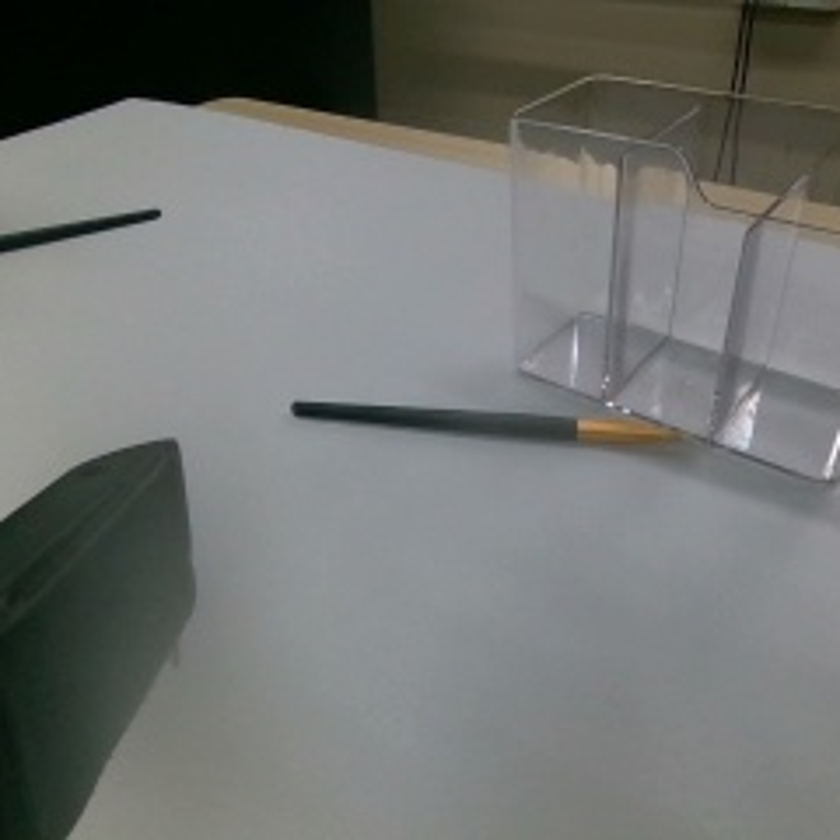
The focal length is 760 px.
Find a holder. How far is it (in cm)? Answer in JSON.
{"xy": [726, 215], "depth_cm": 21.6}
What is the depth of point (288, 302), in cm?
35.9
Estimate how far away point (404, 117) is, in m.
1.86
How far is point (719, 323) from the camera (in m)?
0.24
